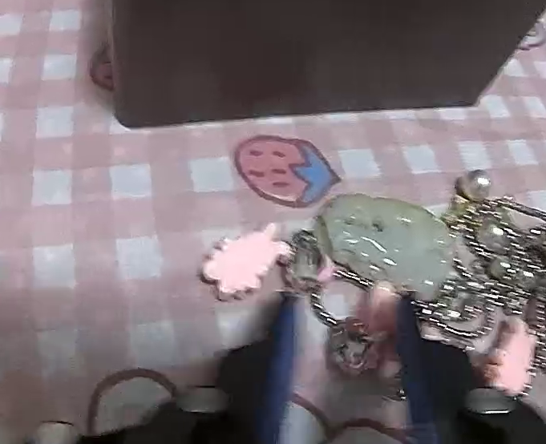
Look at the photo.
Q: Point (265, 309) is how far from point (38, 387), in centimeters? Roughly is fine.
A: 6 cm
Q: Which of point (235, 18) or point (325, 189) is the shorter distance from the camera?
A: point (235, 18)
Q: the depth at point (324, 191), in centimeters? Roughly is fine.
A: 15 cm
Q: Find the distance between point (359, 106) and the camera. (in centimeters) Roughly is fine.
A: 17 cm
